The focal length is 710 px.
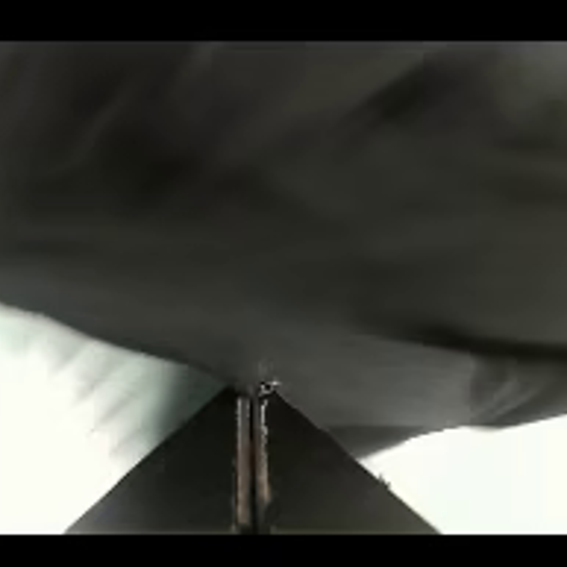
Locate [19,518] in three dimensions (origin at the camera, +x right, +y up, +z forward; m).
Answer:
(-0.104, -0.092, 0.272)

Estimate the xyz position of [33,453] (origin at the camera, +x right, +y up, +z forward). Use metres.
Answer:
(-0.097, -0.066, 0.271)

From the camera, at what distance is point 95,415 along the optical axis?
28.5 centimetres

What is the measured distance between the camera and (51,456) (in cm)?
27.6

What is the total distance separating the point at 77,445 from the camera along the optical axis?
11.16 inches

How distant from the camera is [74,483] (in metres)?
0.287

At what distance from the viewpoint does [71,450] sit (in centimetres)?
28.2

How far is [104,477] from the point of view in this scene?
0.972 ft

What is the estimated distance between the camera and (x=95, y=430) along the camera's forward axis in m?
0.287

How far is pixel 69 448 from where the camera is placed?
0.281 metres

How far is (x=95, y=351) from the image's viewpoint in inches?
10.84

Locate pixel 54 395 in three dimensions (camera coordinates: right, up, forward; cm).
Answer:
(-8.9, -4.3, 27.0)
